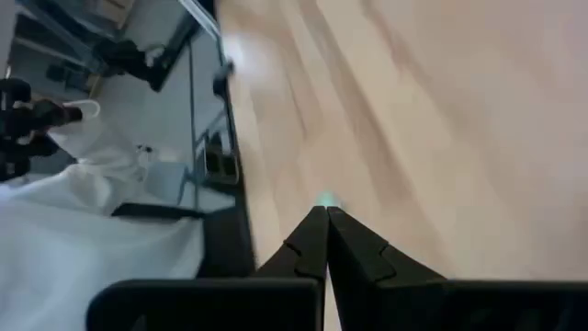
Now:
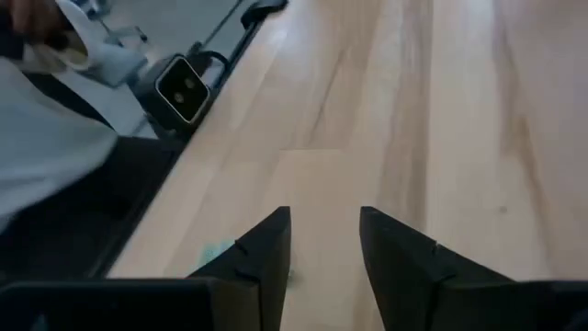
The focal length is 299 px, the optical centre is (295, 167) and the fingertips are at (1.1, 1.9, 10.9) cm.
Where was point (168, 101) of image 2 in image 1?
[218, 180]
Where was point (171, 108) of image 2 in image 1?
[223, 182]
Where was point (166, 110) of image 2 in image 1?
[221, 184]
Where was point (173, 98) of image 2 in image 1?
[219, 175]
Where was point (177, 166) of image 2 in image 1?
[251, 208]
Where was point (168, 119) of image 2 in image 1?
[225, 186]
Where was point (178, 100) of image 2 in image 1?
[222, 175]
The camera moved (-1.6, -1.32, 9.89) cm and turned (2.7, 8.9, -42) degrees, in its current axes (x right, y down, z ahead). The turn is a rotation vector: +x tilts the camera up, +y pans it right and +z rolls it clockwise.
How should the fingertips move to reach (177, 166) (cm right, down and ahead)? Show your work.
In image 1: (251, 208)
Lens distortion: small
Without the rotation = (251, 208) rotated by (-2.7, -8.9, 42) degrees = (184, 164)
Shift in x = 184 - 177 = 7 px, too small to triangulate
Depth ≈ 25.6 cm
Right of the camera = (x - centre x) * depth / focal length = (177 - 295) * 25.6 / 299 = -10.1 cm
Down from the camera = (y - centre y) * depth / focal length = (166 - 167) * 25.6 / 299 = -0.1 cm
From the fingertips = (right, down, depth) - fingertips = (-10.1, -0.1, 25.6) - (1.1, 1.9, 10.9) = (-11.2, -2.0, 14.7) cm
Between the fingers? no
